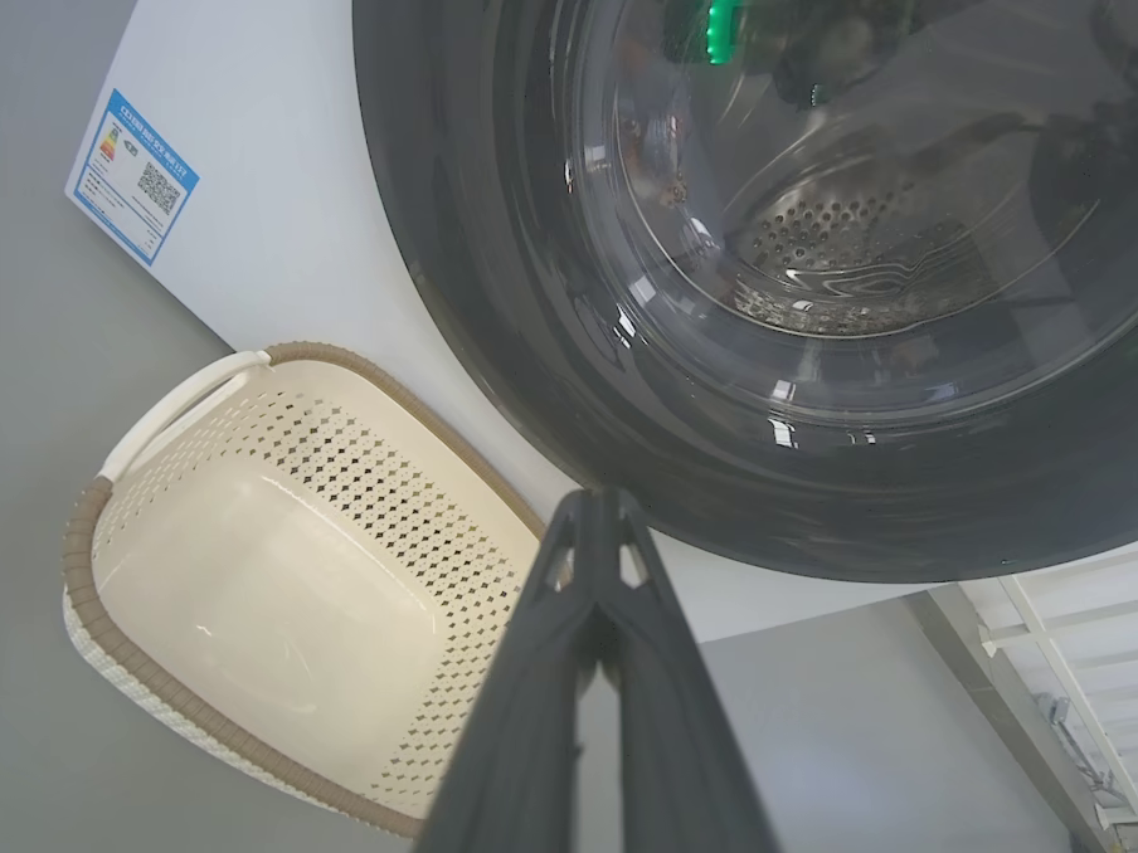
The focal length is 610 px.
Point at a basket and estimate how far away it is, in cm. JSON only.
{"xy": [304, 537], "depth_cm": 47.1}
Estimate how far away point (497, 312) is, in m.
0.334
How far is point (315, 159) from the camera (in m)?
0.345
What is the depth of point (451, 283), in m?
0.328
